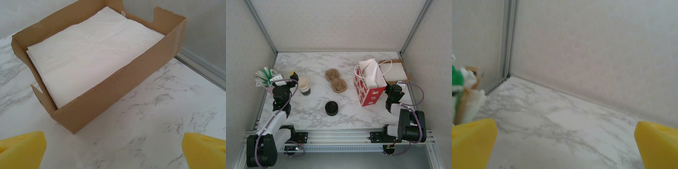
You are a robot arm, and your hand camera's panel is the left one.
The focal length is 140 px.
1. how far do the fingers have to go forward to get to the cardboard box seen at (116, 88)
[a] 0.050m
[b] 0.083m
[b] 0.083m
